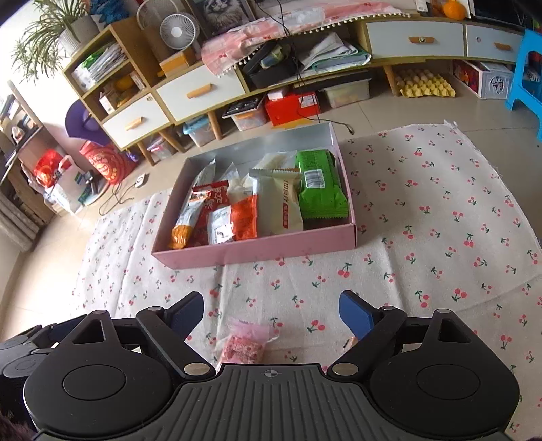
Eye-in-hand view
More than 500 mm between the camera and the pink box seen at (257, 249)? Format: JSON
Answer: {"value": false}
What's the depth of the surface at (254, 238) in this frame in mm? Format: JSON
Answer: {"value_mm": 261}
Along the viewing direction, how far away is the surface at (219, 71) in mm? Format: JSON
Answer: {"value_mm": 846}
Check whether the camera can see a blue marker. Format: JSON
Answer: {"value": false}
